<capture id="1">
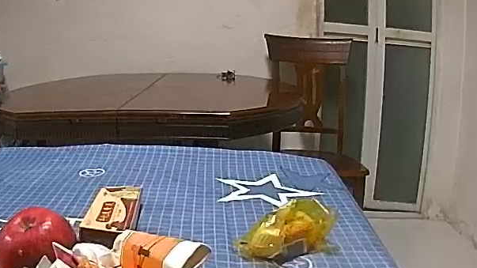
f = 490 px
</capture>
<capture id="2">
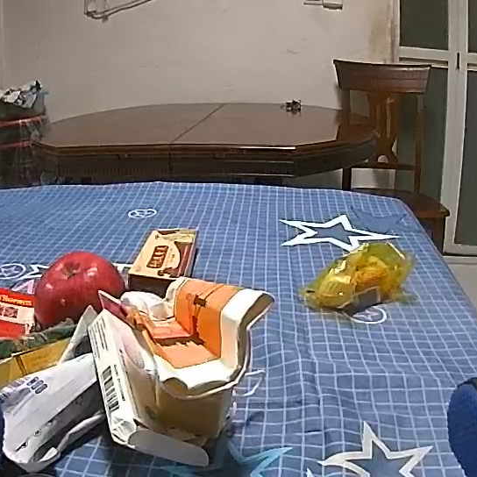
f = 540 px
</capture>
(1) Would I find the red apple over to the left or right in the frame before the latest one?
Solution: Left
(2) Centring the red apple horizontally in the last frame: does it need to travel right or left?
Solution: Right
